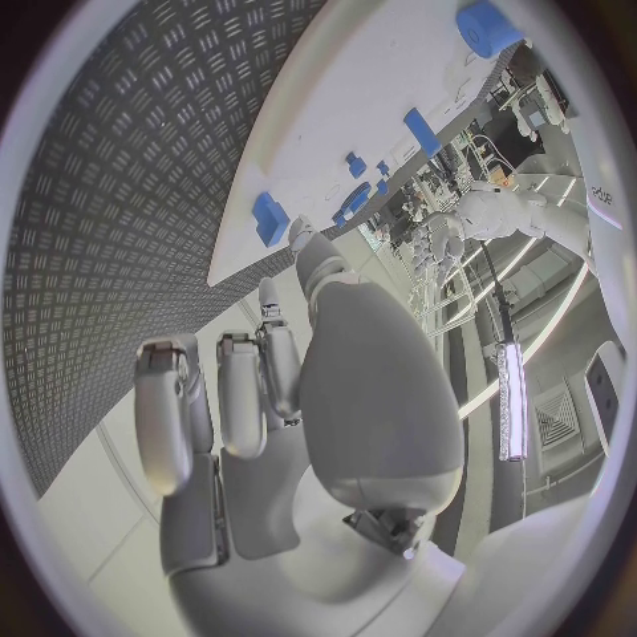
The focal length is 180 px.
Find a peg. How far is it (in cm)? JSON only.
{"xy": [268, 214], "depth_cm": 11.5}
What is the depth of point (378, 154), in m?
0.19
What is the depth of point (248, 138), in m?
0.07
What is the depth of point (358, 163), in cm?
11.9
